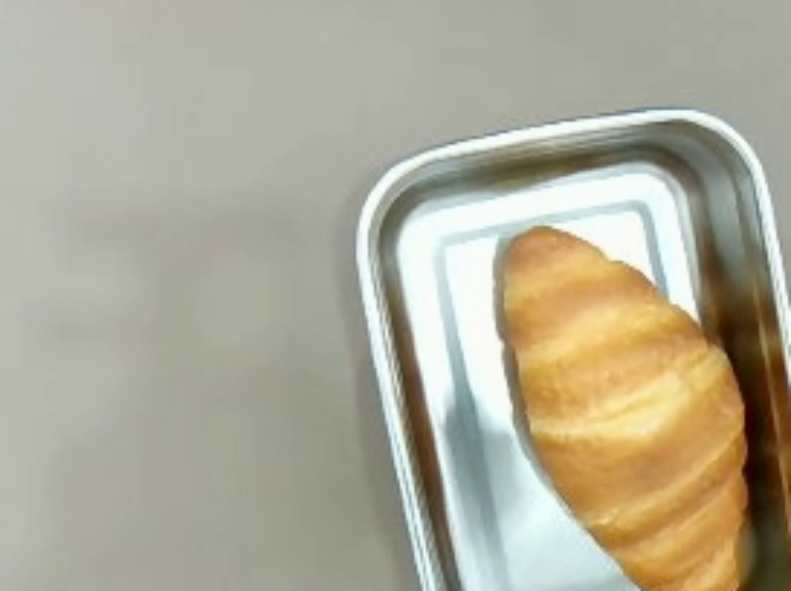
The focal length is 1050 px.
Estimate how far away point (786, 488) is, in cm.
32.8
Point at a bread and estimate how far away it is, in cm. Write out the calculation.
Position in the image: (630, 395)
Endpoints: (534, 445), (737, 397)
Size in the image = √((737 - 534)² + (445 - 397)²) = 209 px
Real size ≈ 6.7 cm
Depth = focal length · real size / size in the image = 1050 · 6.7 / 209 = 33.7 cm
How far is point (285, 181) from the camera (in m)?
0.355
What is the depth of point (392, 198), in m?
0.337
